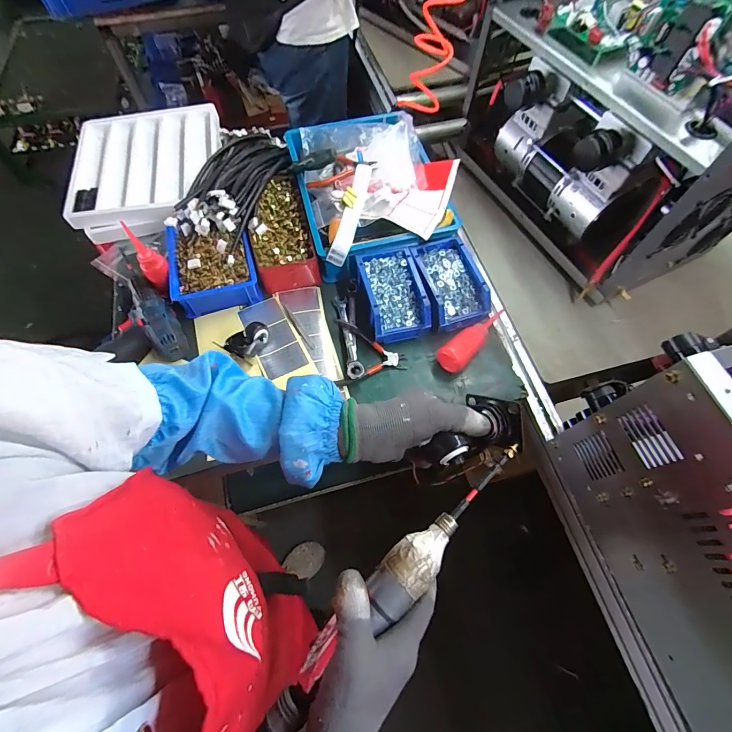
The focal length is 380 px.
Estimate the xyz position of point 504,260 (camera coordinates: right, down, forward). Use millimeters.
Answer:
(303, -230, 833)

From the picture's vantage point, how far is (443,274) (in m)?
0.710

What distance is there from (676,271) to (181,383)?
0.962 meters

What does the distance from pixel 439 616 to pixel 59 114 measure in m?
2.724

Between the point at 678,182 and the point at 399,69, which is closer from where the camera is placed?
the point at 678,182

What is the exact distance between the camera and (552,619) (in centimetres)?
123.7

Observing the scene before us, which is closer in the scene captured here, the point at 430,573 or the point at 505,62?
the point at 430,573

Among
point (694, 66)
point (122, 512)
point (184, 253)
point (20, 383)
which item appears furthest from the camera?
point (184, 253)

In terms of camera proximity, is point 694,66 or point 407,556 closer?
point 407,556

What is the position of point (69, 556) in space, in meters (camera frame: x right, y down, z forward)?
(-0.144, 0.093, 0.186)

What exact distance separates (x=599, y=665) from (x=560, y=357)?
3.341 feet

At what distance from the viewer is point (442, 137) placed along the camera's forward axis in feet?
3.512

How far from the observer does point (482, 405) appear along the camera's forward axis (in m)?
0.388

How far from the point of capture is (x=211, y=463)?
0.598 meters

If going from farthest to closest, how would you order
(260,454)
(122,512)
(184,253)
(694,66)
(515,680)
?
(515,680) > (184,253) > (694,66) > (260,454) > (122,512)

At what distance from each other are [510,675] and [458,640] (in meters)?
0.186

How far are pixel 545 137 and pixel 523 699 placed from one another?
59.48 inches

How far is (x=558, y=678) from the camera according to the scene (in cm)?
113.5

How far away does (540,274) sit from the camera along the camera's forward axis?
2.751 ft

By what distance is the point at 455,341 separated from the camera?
66.0 cm

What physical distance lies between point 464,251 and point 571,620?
1.230 m

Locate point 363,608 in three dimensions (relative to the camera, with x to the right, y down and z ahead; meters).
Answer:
(-0.002, 0.185, 0.291)

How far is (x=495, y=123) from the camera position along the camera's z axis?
2.845ft
